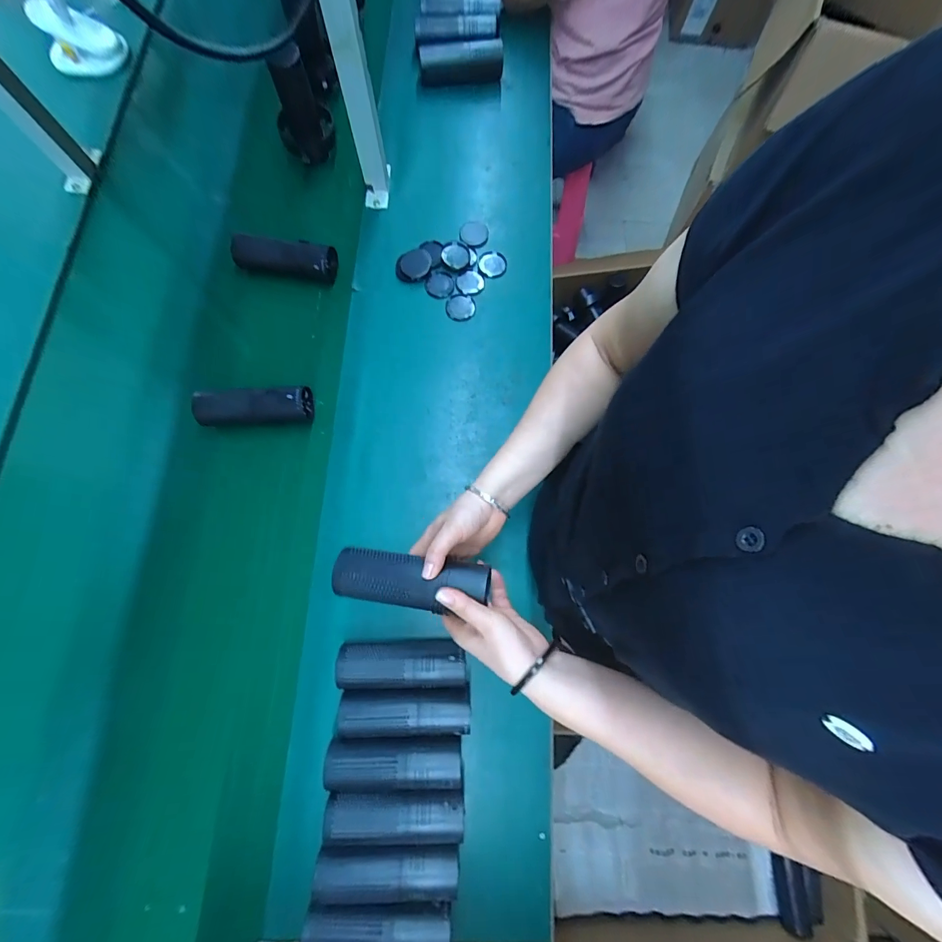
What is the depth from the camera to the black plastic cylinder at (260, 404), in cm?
61.3
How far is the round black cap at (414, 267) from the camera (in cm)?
69.7
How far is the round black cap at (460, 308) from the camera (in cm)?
68.5
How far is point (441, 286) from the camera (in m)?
0.694
